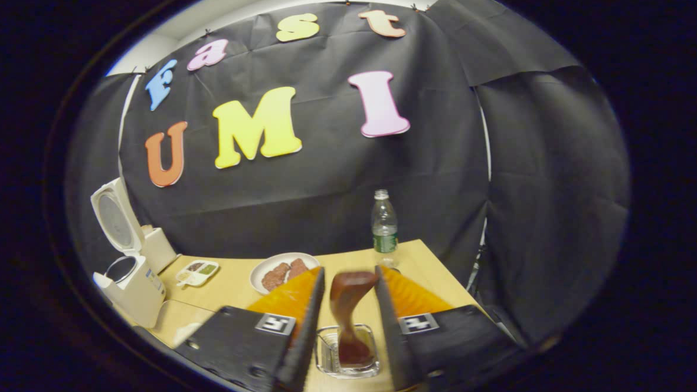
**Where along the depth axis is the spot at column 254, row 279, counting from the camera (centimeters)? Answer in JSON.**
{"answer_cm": 43.2}

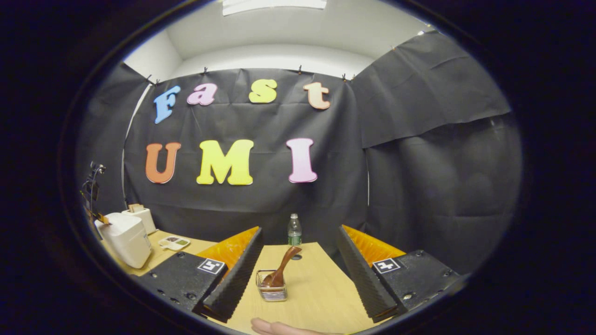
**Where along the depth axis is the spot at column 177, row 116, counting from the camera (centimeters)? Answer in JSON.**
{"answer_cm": 71.0}

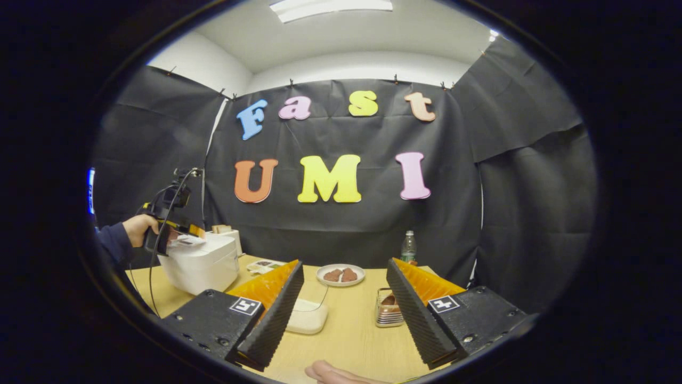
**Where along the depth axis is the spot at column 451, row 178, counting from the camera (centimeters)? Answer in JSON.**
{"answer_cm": 86.5}

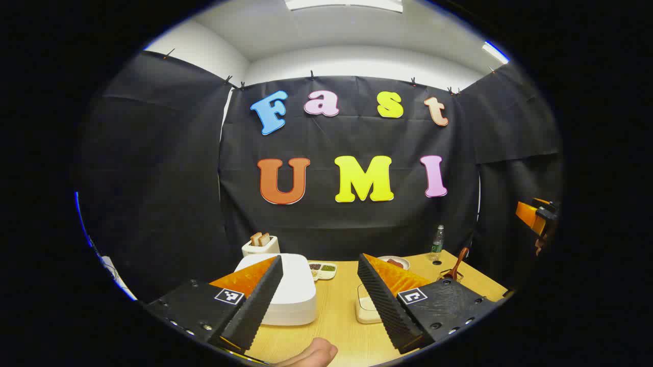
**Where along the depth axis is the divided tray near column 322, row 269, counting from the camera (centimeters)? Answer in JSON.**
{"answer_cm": 66.8}

